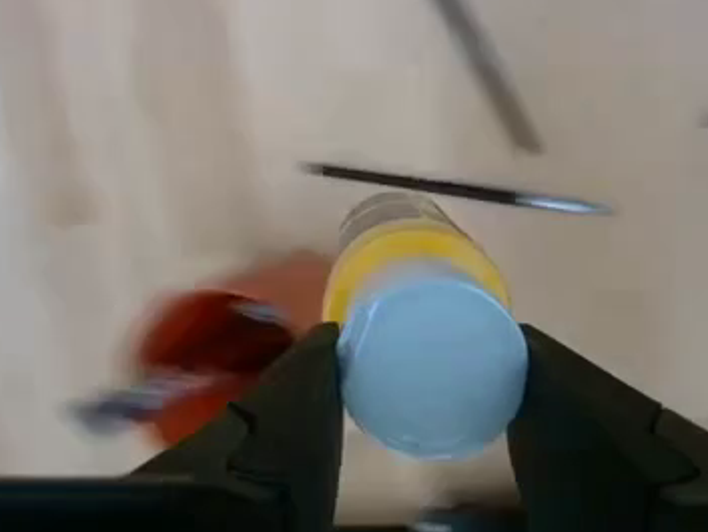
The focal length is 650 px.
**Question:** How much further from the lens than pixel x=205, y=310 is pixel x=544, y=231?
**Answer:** 5.8cm

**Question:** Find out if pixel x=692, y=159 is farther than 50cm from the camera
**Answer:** no

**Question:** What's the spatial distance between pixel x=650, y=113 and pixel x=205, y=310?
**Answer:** 21.1cm

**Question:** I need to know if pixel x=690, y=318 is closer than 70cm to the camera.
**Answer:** yes

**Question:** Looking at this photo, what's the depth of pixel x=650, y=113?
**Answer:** 28.5cm

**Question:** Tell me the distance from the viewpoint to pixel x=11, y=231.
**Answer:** 36.3cm

